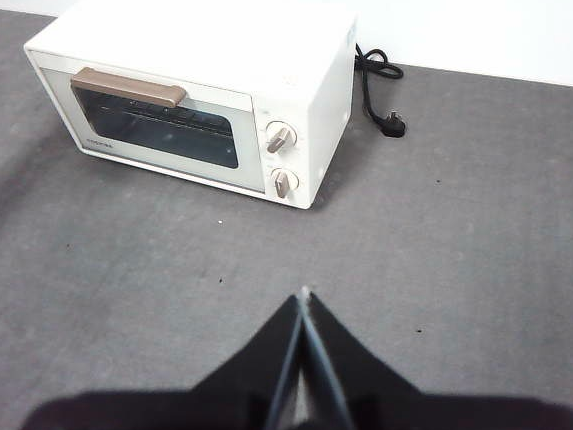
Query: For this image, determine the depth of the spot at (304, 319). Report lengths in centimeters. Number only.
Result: 11.1
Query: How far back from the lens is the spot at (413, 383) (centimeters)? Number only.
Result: 47.9
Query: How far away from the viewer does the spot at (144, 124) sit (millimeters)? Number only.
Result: 592
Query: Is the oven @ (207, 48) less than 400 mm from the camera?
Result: No
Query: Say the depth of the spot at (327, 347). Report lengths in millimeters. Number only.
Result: 95
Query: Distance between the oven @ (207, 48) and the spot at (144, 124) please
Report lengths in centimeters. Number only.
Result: 13.6
